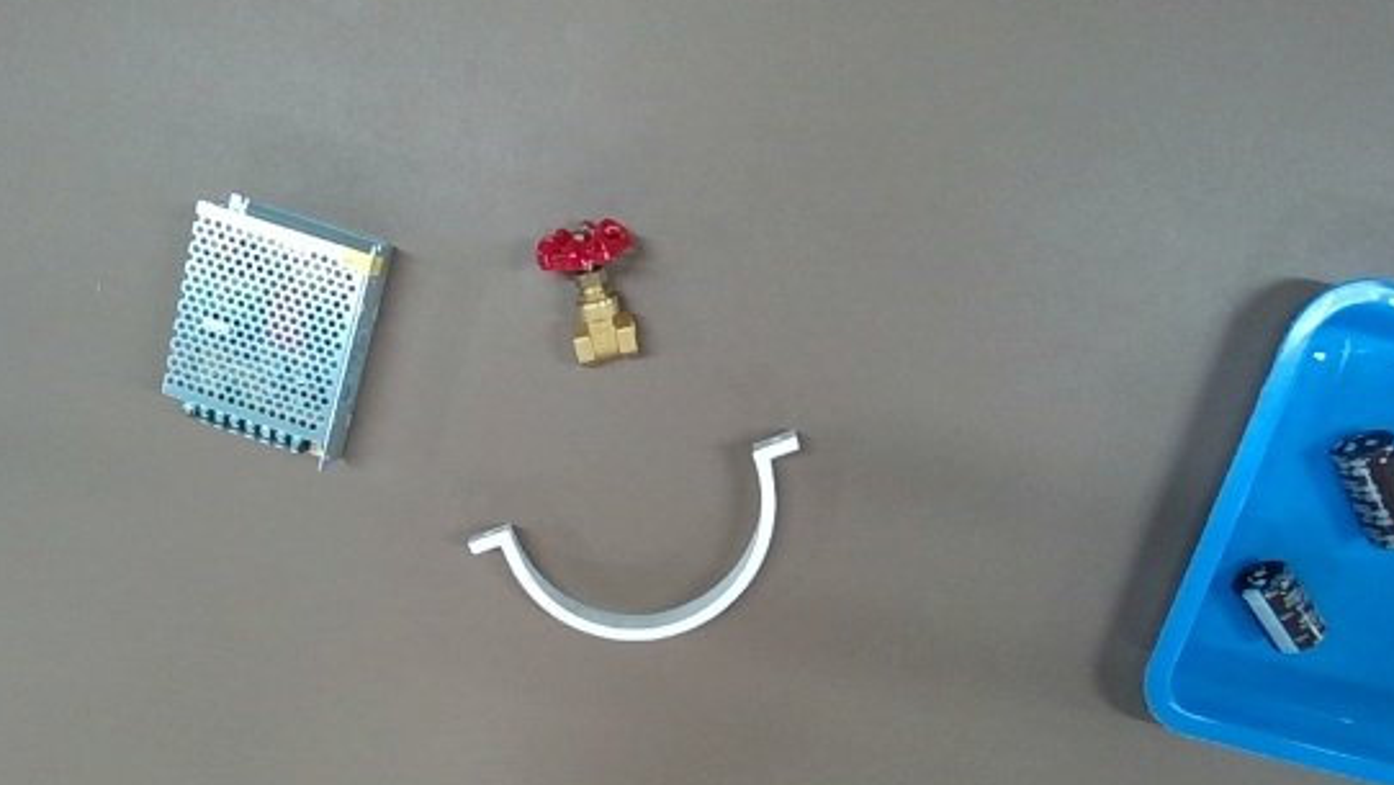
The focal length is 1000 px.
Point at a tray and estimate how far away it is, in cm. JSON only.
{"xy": [1338, 709], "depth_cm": 59.2}
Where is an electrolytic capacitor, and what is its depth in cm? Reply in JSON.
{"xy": [1269, 588], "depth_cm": 55.5}
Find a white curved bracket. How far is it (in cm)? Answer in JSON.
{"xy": [618, 626], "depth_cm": 59.6}
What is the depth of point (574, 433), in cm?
58.6
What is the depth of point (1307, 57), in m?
0.510
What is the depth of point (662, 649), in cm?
61.5
